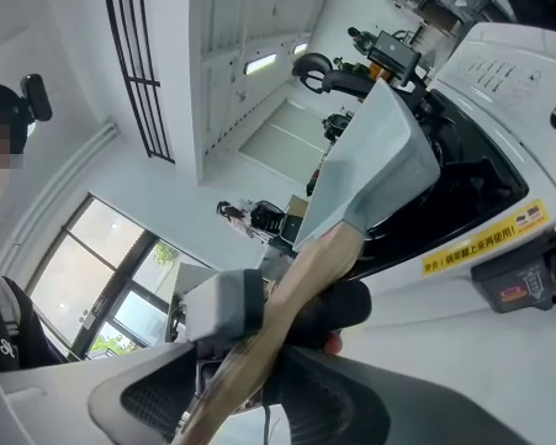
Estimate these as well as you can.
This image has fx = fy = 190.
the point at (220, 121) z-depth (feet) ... 10.5
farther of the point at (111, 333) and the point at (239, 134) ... point at (239, 134)
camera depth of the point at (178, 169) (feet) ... 9.7
